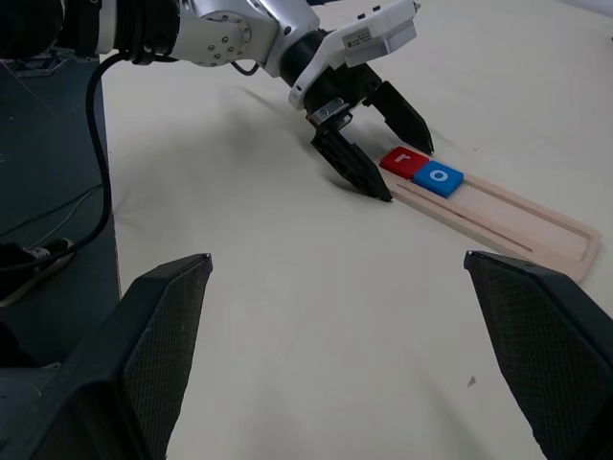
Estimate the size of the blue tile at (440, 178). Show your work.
True size ≈ 3.3 cm
Endpoints: (420, 169), (457, 187)
Size in pixels = √((457 - 420)² + (187 - 169)²) = 41 px
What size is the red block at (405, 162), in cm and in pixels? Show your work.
True size ≈ 2.9 cm
Endpoints: (388, 154), (418, 169)
Size in pixels = √((418 - 388)² + (169 - 154)²) = 34 px
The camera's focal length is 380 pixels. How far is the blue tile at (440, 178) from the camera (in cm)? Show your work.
Distance = focal length · true size / size in pixels = 380 · 3.3 / 41 = 30.6 cm
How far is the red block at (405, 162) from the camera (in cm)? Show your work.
Distance = focal length · true size / size in pixels = 380 · 2.9 / 34 = 32.4 cm
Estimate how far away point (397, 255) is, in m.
0.262
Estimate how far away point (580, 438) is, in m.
0.062
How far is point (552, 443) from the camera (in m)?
0.069
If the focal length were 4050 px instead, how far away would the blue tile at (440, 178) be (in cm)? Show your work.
Distance = focal length · true size / size in pixels = 4050 · 3.3 / 41 = 326.0 cm
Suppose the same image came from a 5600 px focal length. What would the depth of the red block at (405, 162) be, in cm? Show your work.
Distance = focal length · true size / size in pixels = 5600 · 2.9 / 34 = 477.6 cm
